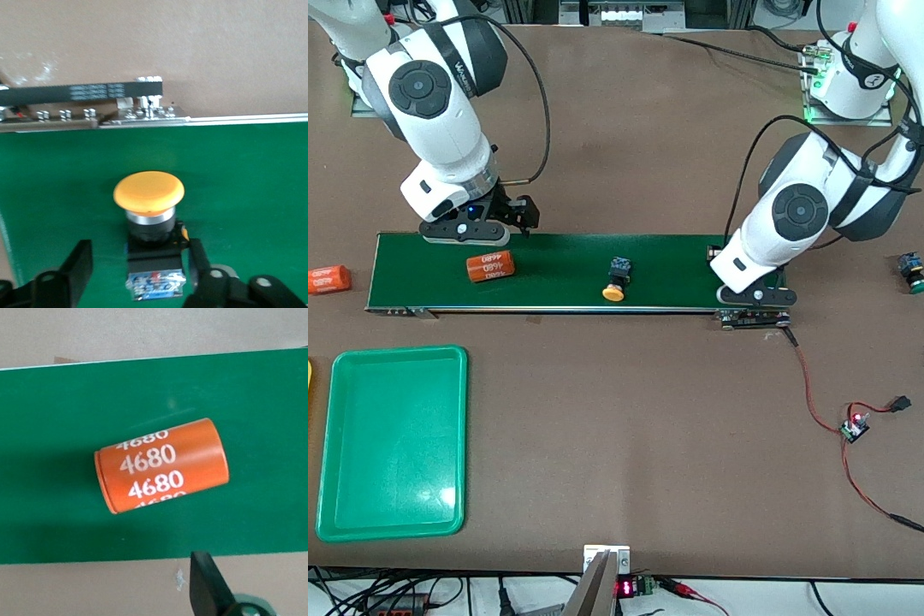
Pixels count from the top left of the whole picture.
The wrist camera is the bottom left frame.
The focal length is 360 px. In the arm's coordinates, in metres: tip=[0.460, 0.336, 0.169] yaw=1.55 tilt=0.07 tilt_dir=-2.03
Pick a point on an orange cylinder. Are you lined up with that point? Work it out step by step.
Orange cylinder: pixel (163, 464)
Where the gripper would land: (104, 497)
Gap right in the image ≈ 0.039 m
Gap up in the image ≈ 0.033 m
Image right, in the arm's axes = (cos(yaw), sin(yaw)) = (cos(1.55), sin(1.55)) = (0.021, 1.000)
Image up, in the arm's axes = (-sin(yaw), cos(yaw)) = (-1.000, 0.021)
Move = gap right · image right + gap up · image up = 0.039 · (0.021, 1.000) + 0.033 · (-1.000, 0.021) = (-0.032, 0.040) m
Goal = tip + move = (0.460, 0.336) + (-0.032, 0.040) = (0.428, 0.376) m
Length of the move = √((-0.032)² + 0.040²) = 0.051 m
Lined up (within 0.02 m)? 0.051 ≥ 0.02, so no
